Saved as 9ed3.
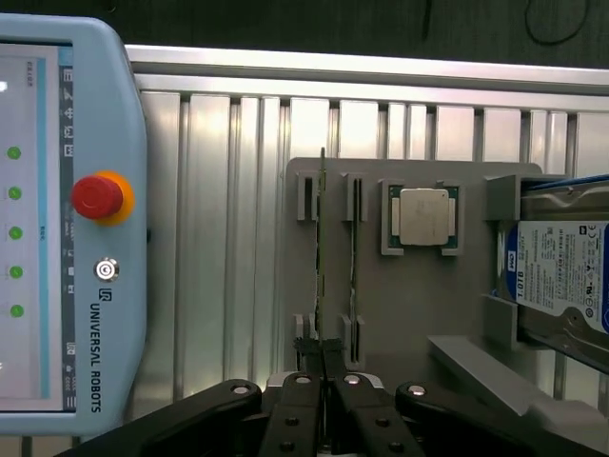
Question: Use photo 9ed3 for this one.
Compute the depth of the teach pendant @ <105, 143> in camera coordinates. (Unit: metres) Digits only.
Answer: 0.256

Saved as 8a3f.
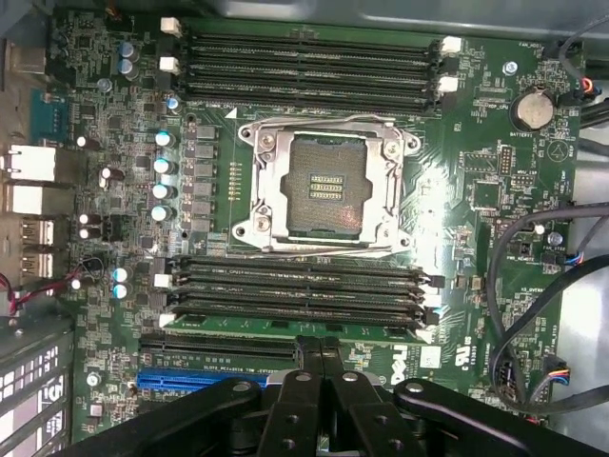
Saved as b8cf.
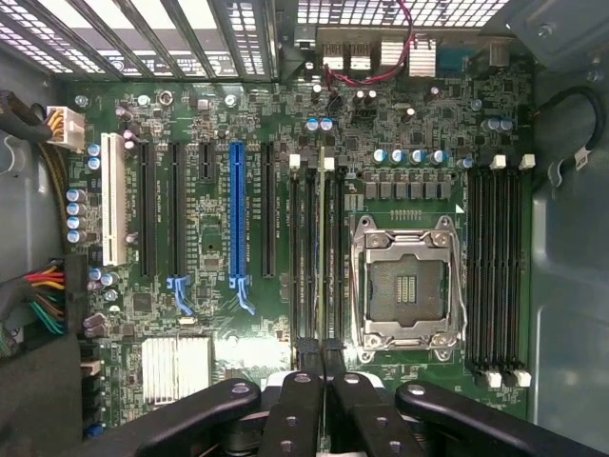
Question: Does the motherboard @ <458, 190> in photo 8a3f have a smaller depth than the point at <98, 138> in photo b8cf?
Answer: Yes

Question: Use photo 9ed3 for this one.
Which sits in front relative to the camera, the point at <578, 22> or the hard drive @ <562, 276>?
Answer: hard drive @ <562, 276>

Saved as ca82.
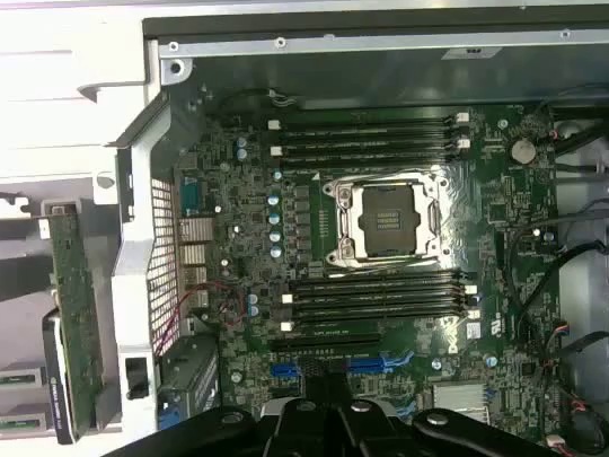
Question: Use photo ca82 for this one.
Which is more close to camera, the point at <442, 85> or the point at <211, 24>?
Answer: point at <211, 24>

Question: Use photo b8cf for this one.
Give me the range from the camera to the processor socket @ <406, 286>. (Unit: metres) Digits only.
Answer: 0.260

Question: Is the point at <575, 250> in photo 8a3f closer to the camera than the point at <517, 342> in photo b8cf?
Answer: Yes

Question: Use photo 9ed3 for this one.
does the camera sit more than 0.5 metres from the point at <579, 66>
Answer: Yes

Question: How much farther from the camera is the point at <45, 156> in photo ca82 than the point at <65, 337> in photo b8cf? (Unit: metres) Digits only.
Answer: 0.149

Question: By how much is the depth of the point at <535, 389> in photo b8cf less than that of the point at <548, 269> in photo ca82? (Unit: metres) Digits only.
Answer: 0.100

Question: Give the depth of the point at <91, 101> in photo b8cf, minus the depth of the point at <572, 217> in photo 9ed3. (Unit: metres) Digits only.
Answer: 0.034

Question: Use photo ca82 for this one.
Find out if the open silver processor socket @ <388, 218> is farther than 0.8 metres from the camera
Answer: No

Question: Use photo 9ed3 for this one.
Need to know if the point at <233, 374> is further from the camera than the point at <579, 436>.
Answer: Yes

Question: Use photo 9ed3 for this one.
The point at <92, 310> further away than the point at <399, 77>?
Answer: No

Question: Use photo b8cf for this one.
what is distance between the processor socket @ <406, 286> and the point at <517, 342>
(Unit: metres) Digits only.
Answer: 0.089

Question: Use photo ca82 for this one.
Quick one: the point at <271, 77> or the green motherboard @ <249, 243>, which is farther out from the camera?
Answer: green motherboard @ <249, 243>

